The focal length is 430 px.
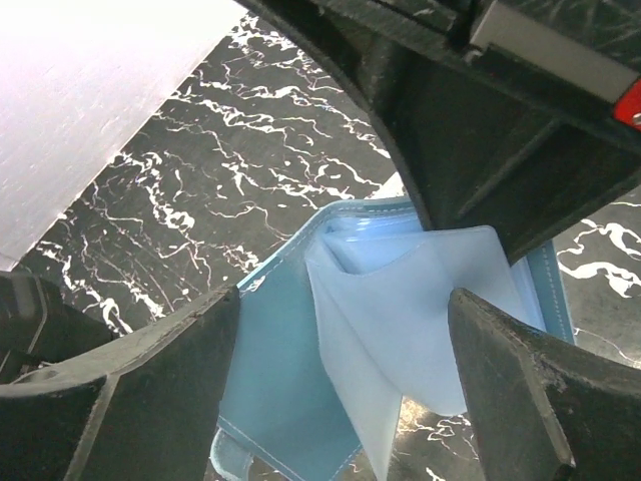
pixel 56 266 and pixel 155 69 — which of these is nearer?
pixel 56 266

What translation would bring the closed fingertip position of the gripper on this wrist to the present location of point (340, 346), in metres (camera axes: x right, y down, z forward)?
(0.000, 0.019, 0.007)

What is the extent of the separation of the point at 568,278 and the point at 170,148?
511 millimetres

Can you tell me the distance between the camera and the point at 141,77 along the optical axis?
2.050 feet

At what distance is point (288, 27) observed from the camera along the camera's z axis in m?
0.090

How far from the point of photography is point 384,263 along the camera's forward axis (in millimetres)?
144

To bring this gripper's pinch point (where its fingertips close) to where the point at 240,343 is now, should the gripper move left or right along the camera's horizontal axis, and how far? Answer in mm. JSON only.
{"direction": "left", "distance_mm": 34}

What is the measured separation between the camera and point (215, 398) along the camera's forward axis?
0.419 ft

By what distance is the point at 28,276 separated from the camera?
412mm

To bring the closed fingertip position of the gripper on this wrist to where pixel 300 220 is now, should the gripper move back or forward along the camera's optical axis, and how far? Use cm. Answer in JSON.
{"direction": "forward", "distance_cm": 33.4}

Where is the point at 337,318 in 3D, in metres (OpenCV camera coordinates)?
(0.006, 0.028, 0.154)

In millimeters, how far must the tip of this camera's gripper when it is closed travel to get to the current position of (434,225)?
41

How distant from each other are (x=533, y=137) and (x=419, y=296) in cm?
6.5

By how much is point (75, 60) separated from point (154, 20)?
0.121 m

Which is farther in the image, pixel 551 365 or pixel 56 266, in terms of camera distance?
pixel 56 266

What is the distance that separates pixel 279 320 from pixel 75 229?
0.538 m

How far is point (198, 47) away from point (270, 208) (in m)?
0.332

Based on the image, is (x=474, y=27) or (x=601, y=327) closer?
(x=474, y=27)

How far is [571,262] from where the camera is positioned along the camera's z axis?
1.218 feet

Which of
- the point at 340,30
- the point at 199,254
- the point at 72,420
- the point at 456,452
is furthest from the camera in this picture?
the point at 199,254

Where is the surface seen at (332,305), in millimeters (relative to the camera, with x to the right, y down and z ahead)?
(4, 23, 153)

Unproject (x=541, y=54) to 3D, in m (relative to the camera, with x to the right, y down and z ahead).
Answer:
(0.038, -0.032, 0.072)

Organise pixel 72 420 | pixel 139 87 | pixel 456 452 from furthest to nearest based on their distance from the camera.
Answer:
pixel 139 87 > pixel 456 452 > pixel 72 420

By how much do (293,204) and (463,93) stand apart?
15.80 inches

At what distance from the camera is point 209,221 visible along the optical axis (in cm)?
52.5

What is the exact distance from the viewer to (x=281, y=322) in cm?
15.5

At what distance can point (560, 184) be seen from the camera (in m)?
0.107
